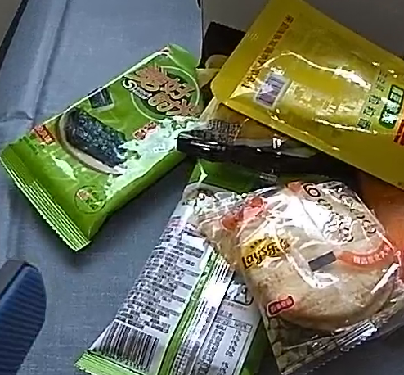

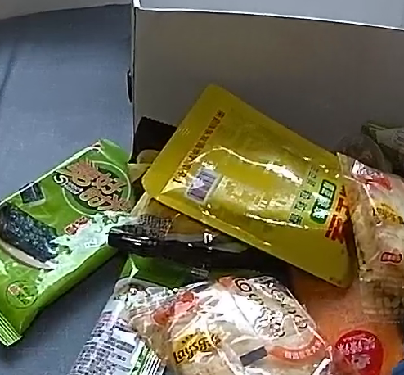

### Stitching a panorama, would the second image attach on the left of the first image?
no

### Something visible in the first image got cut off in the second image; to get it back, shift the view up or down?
down

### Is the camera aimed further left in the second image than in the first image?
no

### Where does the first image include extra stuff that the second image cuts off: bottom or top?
bottom

